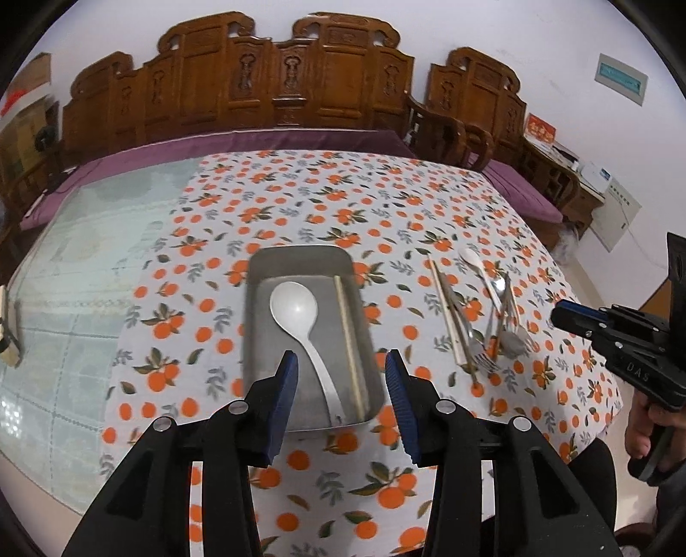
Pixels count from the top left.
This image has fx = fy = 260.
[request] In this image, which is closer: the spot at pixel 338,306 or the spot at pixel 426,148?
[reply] The spot at pixel 338,306 is nearer.
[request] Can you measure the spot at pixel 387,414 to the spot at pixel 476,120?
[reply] I'd say 1595mm.
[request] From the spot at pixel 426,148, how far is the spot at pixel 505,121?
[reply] Around 802mm, point to point.
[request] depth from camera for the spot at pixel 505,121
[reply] About 1122mm.
